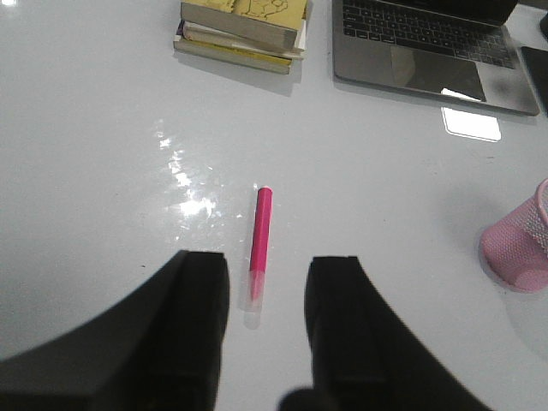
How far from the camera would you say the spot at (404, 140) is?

0.536 m

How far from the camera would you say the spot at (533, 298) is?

0.445 m

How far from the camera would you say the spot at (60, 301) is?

0.357 m

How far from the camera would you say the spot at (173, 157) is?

0.457 m

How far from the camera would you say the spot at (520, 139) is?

0.579 m

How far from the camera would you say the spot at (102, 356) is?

0.067 m

